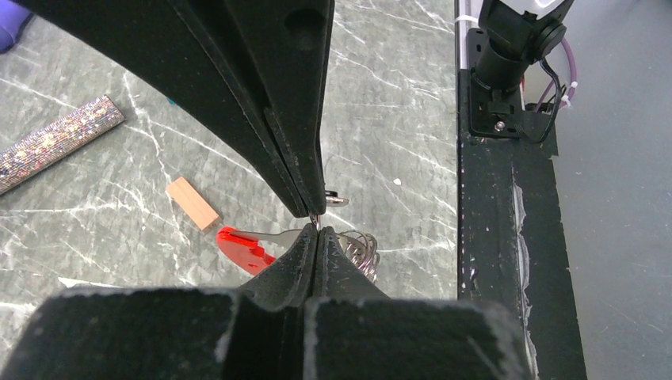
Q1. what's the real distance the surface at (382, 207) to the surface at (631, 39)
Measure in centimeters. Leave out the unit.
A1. 49.1

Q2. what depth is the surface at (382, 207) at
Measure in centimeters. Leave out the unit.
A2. 40.7

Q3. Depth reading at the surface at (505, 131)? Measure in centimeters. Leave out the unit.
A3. 44.0

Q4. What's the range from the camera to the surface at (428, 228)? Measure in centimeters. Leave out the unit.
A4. 39.6

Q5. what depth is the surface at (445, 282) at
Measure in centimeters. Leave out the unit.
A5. 36.9

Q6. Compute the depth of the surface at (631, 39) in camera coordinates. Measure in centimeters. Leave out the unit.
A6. 52.5

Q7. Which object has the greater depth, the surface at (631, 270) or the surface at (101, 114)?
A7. surface at (101, 114)

